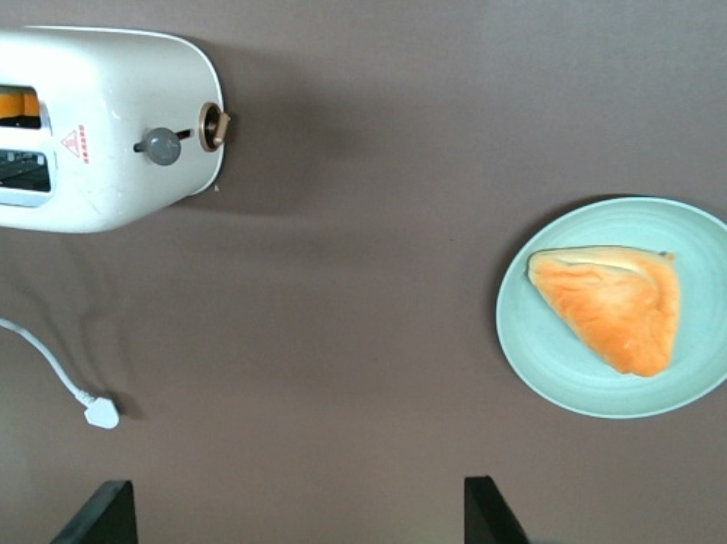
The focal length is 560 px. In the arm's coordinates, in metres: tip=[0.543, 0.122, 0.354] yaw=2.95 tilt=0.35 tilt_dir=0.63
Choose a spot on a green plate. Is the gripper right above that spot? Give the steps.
Green plate: pixel (716, 266)
Going straight down, the gripper lands at: (430, 190)
Offset right in the picture ≈ 0.226 m
Offset up in the picture ≈ -0.052 m
Picture right, in the arm's axes = (cos(yaw), sin(yaw)) = (cos(2.95), sin(2.95)) = (-0.982, 0.190)
Picture up, in the arm's axes = (-sin(yaw), cos(yaw)) = (-0.190, -0.982)
Move = offset right × picture right + offset up × picture up = 0.226 × (-0.982, 0.190) + (-0.052) × (-0.190, -0.982) = (-0.212, 0.094) m
Target = tip + move = (0.543, 0.122) + (-0.212, 0.094) = (0.331, 0.216) m
Length of the move = √((-0.212)² + 0.094²) = 0.232 m
Lined up (within 0.02 m)? 0.232 ≥ 0.02, so no
